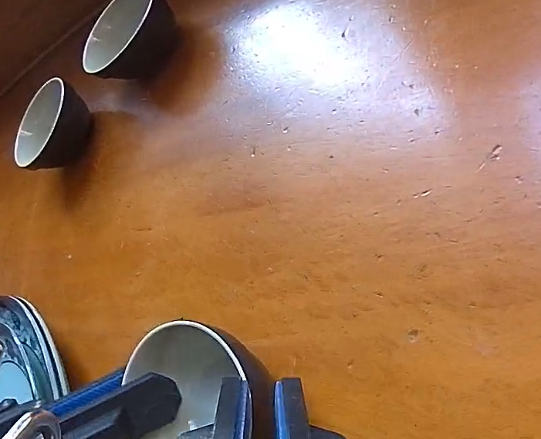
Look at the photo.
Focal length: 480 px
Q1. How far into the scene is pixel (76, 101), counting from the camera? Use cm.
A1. 26.1 cm

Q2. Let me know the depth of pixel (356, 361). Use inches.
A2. 5.7 in

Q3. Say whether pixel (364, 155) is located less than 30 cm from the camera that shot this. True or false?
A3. true

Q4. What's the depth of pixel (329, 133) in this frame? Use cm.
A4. 17.6 cm

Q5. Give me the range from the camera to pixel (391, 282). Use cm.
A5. 14.6 cm

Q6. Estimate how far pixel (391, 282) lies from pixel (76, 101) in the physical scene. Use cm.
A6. 21.2 cm

